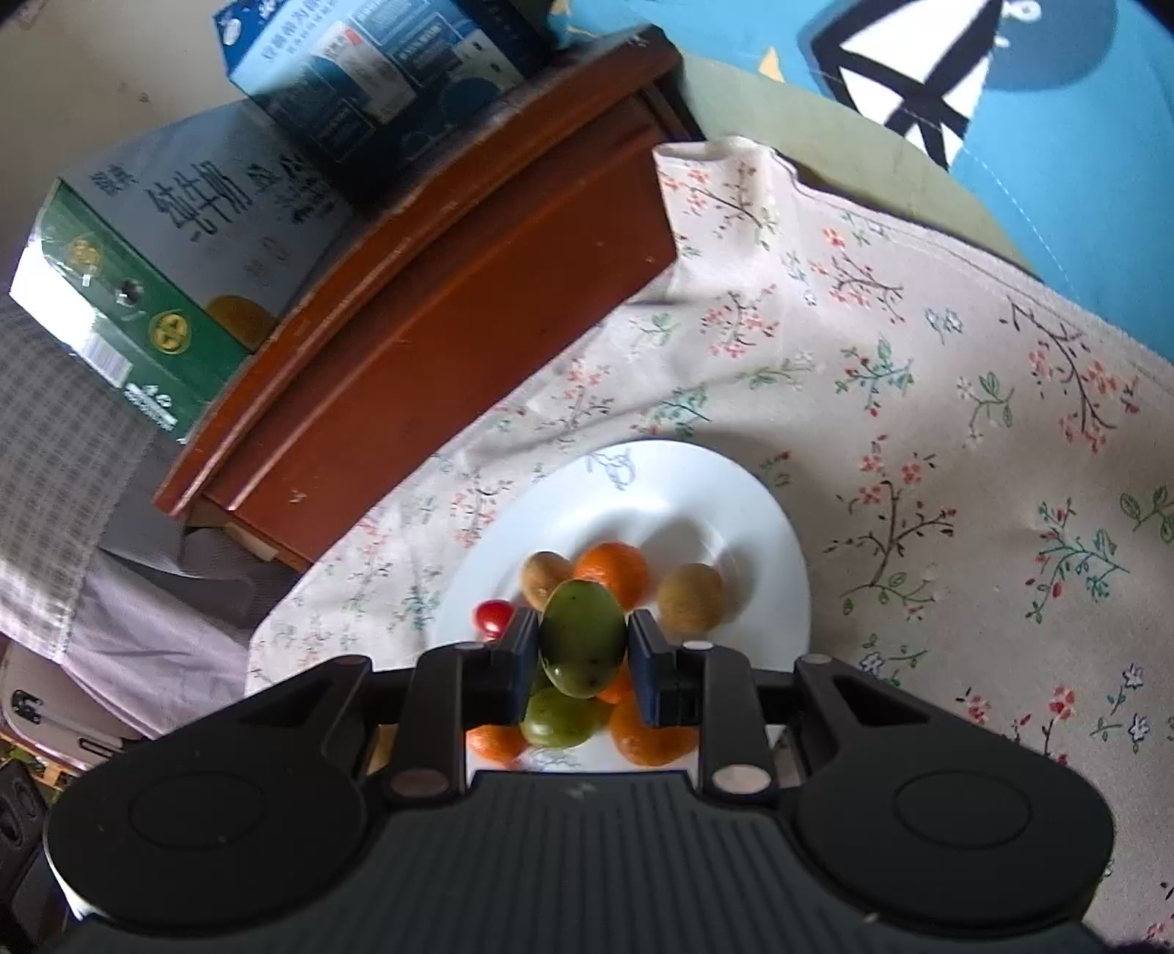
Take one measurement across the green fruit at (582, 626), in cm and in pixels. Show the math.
Real size ≈ 3.2 cm
Edges: (582, 580), (582, 698)
Apparent size = 698 - 580 = 118 px
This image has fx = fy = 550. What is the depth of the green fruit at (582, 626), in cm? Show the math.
Distance from the camera = focal length × real size / apparent size = 550 × 3.2 / 118 = 14.9 cm
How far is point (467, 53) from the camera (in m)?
0.348
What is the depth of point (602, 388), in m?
0.344
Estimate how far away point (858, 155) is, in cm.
15.8
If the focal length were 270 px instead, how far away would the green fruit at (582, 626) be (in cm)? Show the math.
Distance from the camera = focal length × real size / apparent size = 270 × 3.2 / 118 = 7.3 cm
